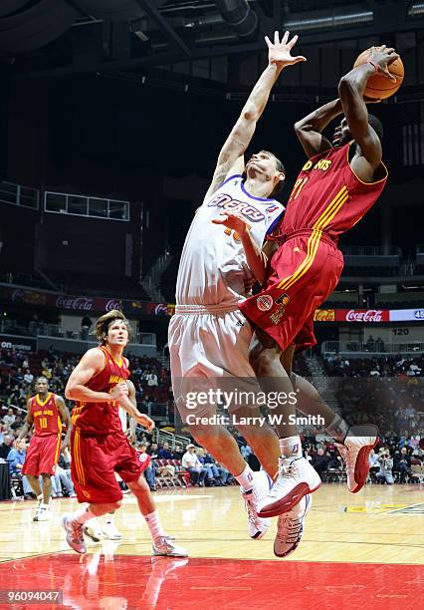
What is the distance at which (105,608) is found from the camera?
4617 millimetres

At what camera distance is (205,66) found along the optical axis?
3481cm

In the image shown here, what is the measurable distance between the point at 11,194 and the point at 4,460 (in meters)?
19.0

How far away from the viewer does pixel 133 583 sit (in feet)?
18.0

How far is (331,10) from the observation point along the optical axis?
25031 millimetres

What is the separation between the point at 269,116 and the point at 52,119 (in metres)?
9.24

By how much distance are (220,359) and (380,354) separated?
1184 inches

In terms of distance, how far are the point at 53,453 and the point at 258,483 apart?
653 cm

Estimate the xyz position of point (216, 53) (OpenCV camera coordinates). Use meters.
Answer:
(0.15, -8.56, 26.41)

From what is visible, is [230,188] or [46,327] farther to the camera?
[46,327]

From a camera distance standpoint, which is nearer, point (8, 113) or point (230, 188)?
point (230, 188)

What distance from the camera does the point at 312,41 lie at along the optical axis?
24906 mm

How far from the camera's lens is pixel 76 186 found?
32844mm

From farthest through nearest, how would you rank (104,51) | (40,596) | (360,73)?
1. (104,51)
2. (40,596)
3. (360,73)

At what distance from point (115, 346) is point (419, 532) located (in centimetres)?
418

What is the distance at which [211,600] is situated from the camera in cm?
484

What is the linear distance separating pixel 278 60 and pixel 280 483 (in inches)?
106

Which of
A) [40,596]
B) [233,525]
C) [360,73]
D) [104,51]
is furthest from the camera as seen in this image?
[104,51]

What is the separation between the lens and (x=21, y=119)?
31.3 meters

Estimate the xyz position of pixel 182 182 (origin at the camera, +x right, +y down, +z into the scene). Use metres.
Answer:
(-1.36, -5.63, 35.78)

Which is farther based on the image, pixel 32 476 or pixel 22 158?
pixel 22 158

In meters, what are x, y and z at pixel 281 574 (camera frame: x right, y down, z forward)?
(0.51, 2.00, 5.76)

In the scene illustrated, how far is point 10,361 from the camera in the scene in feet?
85.7
